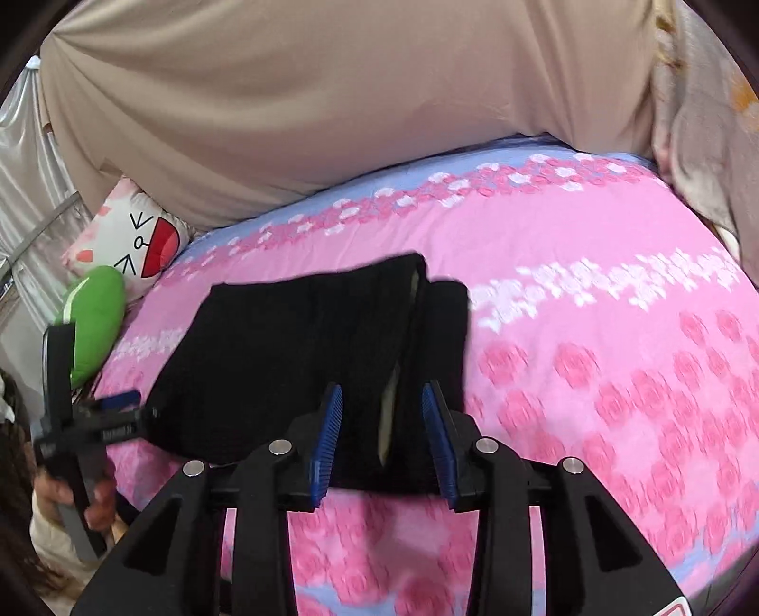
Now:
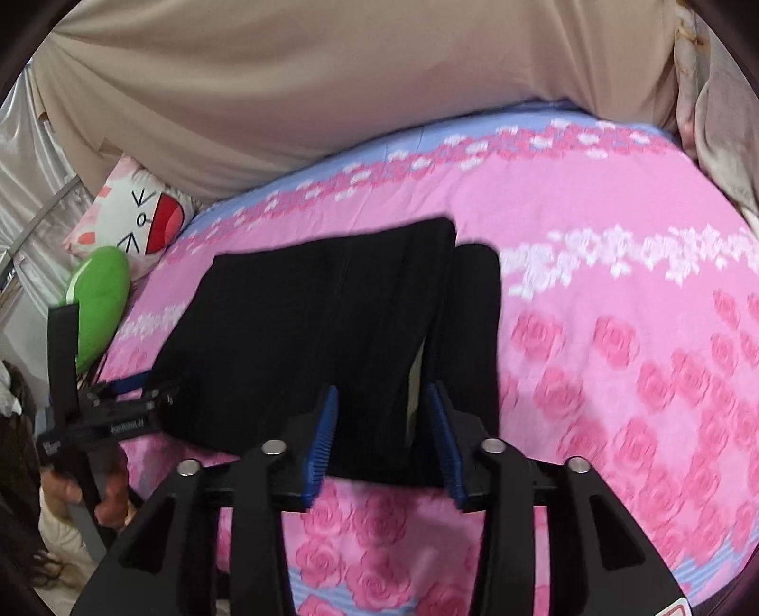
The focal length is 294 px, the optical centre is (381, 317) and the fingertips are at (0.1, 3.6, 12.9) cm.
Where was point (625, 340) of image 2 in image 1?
[585, 363]
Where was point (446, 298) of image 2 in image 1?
[420, 331]
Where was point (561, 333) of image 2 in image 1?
[524, 359]
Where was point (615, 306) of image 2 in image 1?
[578, 333]
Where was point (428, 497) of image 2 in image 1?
[403, 506]
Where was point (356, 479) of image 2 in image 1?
[340, 488]
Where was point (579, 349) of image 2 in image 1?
[541, 373]
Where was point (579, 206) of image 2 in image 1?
[551, 239]
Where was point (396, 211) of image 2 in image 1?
[381, 247]
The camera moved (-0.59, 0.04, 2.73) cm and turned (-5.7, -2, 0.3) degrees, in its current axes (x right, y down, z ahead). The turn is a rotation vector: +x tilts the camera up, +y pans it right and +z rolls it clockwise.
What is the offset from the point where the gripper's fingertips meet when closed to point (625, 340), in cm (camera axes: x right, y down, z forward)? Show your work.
In image 1: (585, 363)
Lens distortion: too large to triangulate
Depth by eye ≈ 14.1 cm
Right of the camera ≈ 15.9 cm
Down from the camera ≈ 1.5 cm
Offset = (right, down, depth) − fingertips = (15.9, 1.5, 14.1) − (0.1, 3.6, 12.9) = (15.8, -2.1, 1.2) cm
Between the fingers? no
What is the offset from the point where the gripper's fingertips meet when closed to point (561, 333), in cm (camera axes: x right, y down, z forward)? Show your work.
In image 1: (524, 359)
Lens distortion: too large to triangulate
Depth by eye ≈ 16.6 cm
Right of the camera ≈ 11.8 cm
Down from the camera ≈ 1.1 cm
Offset = (right, down, depth) − fingertips = (11.8, 1.1, 16.6) − (0.1, 3.6, 12.9) = (11.7, -2.5, 3.7) cm
Between the fingers? no
